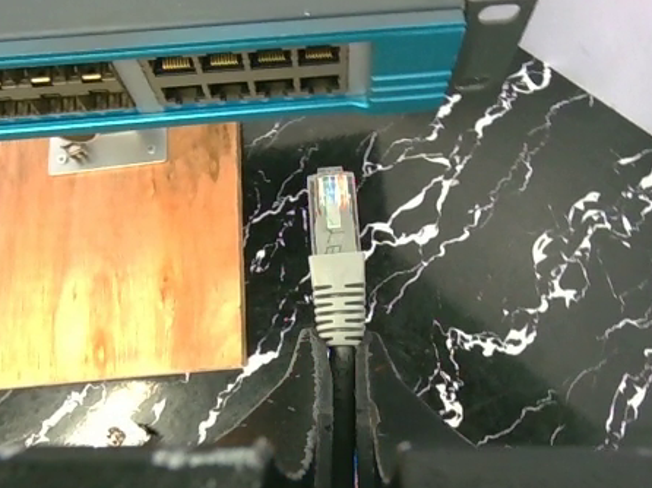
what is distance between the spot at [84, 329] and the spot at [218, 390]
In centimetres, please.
approximately 11.4 cm
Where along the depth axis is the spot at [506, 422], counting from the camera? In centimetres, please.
approximately 39.6 cm
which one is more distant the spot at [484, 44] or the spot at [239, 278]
the spot at [239, 278]
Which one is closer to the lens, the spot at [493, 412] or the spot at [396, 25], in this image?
the spot at [396, 25]
